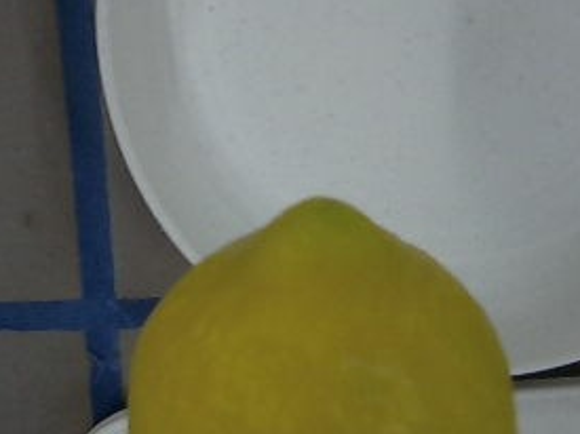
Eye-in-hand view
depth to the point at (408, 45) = 11 inches
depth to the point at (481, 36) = 11 inches
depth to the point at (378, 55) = 11 inches
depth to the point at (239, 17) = 10 inches
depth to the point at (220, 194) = 11 inches
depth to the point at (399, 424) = 5 inches
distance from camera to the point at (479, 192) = 11 inches
